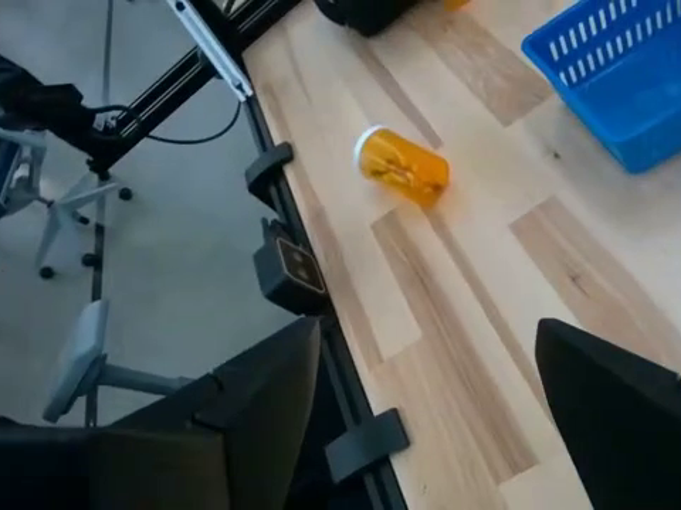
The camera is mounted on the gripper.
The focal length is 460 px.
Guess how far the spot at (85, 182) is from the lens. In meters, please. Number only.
3.01
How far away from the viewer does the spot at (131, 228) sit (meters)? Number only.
2.54
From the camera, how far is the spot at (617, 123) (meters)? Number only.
0.29
